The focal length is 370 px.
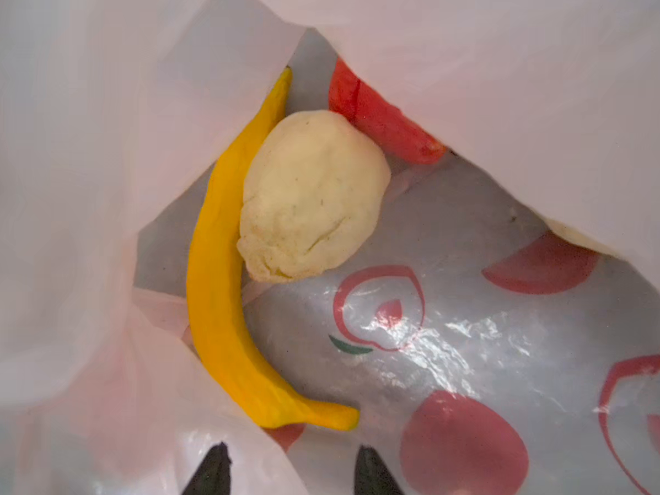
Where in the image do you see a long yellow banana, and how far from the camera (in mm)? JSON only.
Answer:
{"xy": [215, 275], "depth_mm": 191}

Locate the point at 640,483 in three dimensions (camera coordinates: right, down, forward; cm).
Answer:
(13.0, 9.3, 17.0)

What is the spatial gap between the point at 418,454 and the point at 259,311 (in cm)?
11.2

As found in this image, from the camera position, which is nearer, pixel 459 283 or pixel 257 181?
pixel 257 181

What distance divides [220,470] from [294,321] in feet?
0.431

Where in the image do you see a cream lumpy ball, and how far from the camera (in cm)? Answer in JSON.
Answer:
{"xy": [314, 195], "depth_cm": 15.4}

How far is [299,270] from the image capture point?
17.0cm

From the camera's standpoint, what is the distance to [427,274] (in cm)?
20.8

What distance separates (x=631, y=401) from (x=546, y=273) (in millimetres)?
63

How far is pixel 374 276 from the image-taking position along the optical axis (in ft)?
0.693

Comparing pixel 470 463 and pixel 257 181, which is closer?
pixel 257 181

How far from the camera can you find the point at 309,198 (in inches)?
6.06

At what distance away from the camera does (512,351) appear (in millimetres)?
201

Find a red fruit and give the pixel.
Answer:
[382, 121]

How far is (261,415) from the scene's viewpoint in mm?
191

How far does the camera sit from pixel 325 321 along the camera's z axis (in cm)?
21.2

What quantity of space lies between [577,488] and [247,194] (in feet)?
0.646

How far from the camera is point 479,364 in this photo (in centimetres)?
20.2

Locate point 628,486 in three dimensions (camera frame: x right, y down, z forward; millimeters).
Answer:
(127, 96, 172)
